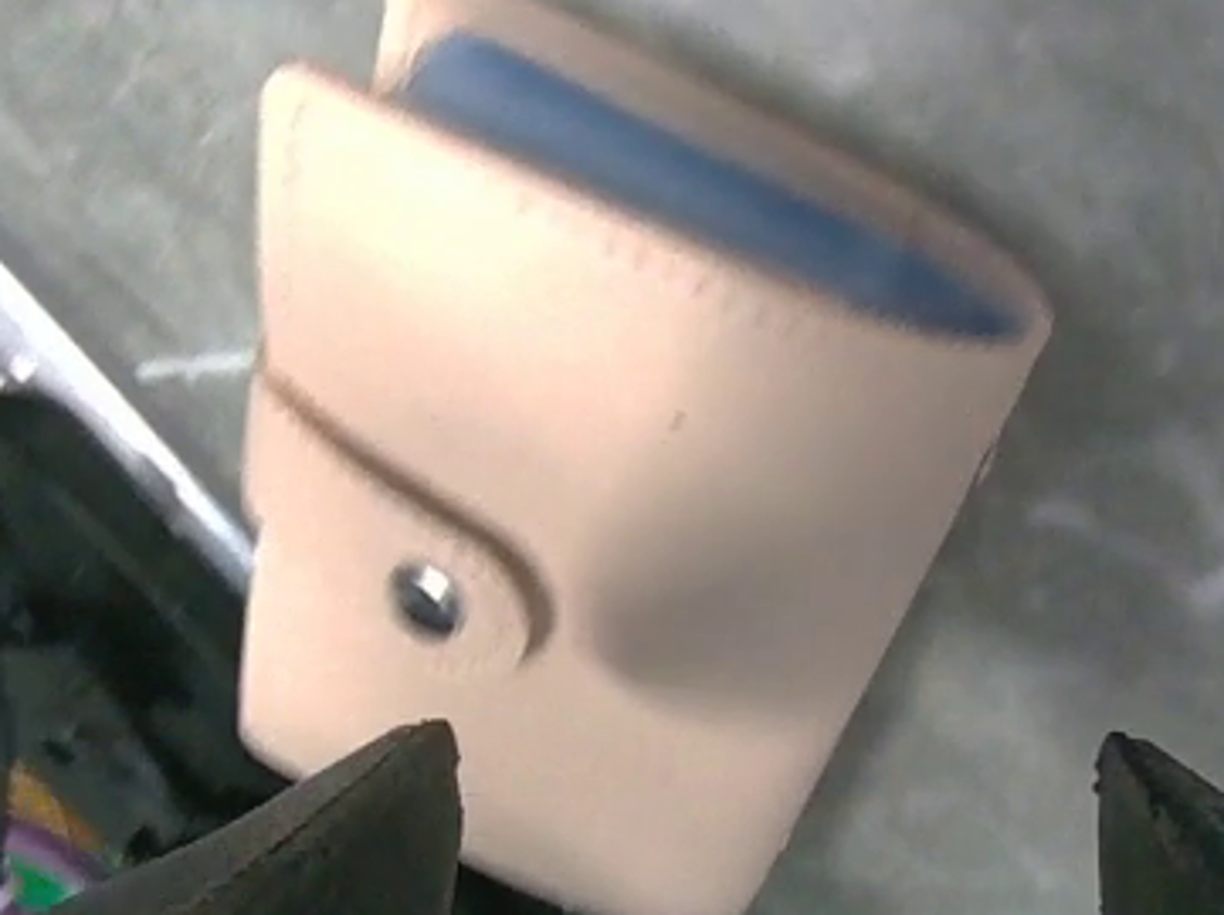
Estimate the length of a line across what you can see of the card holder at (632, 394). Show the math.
Physical size ≈ 7.3 cm
Opposite edges: (265, 313), (893, 627)
Size in pixels = √((893 - 265)² + (627 - 313)²) = 702 px
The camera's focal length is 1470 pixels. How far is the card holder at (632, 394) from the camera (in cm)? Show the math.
Depth = focal length × physical size / size in pixels = 1470 × 7.3 / 702 = 15.3 cm
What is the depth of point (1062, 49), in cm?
13.3
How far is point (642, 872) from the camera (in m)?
0.192
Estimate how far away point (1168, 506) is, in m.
0.159
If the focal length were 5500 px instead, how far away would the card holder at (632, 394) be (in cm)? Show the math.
Depth = focal length × physical size / size in pixels = 5500 × 7.3 / 702 = 57.2 cm
